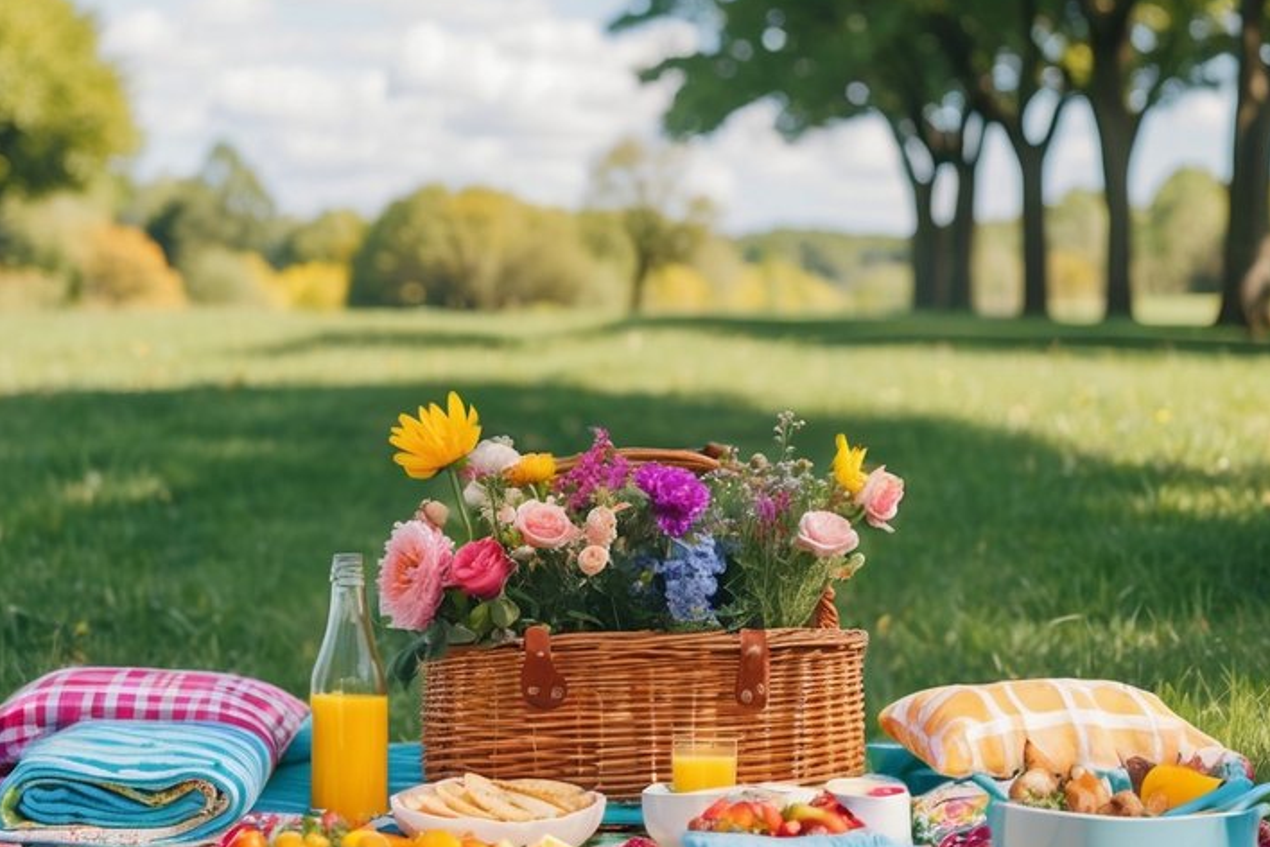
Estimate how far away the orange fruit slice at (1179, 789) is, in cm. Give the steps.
Edge pixels: (1141, 805), (1219, 777)
True size ≈ 14.6 cm
Size in the image = √((1219 - 1141)² + (805 - 777)²) = 83 px
Focal length ≈ 2020 px
Depth = focal length × true size / size in the image = 2020 × 14.6 / 83 = 355.3 cm
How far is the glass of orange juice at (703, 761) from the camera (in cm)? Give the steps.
Edge pixels: (670, 764), (737, 764)
True size ≈ 12.9 cm
Size in the image = 737 - 670 = 67 px
Depth = focal length × true size / size in the image = 2020 × 12.9 / 67 = 388.9 cm
